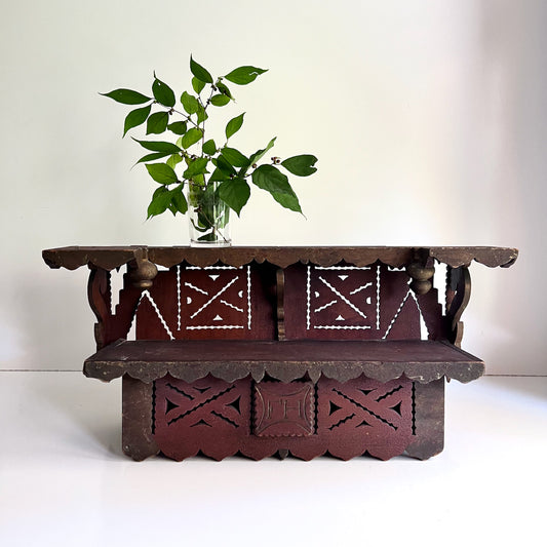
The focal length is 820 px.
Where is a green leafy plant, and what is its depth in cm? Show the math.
Pixel: (203, 151)
Opposite edges: (115, 89), (300, 210)
Size in the image = √((300 - 115)² + (210 - 89)²) = 221 px
True size ≈ 36.6 cm
Distance from the camera = focal length · true size / size in the image = 820 · 36.6 / 221 = 135.8 cm
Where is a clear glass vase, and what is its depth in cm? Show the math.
Pixel: (207, 217)
Opposite edges: (199, 184), (215, 246)
Size in the image = √((215 - 199)² + (246 - 184)²) = 64 px
True size ≈ 10.7 cm
Distance from the camera = focal length · true size / size in the image = 820 · 10.7 / 64 = 137.1 cm
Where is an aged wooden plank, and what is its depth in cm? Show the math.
Pixel: (272, 254)
Opposite edges: (42, 254), (514, 254)
Size in the image = 514 - 42 = 472 px
True size ≈ 73.8 cm
Distance from the camera = focal length · true size / size in the image = 820 · 73.8 / 472 = 128.2 cm
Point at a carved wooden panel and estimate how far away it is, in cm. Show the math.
Pixel: (283, 418)
Opposite edges: (154, 418), (411, 418)
Size in the image = 411 - 154 = 257 px
True size ≈ 39.7 cm
Distance from the camera = focal length · true size / size in the image = 820 · 39.7 / 257 = 126.7 cm
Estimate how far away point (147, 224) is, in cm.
175.6
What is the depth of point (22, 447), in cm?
129.7
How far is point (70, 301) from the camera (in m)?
1.792
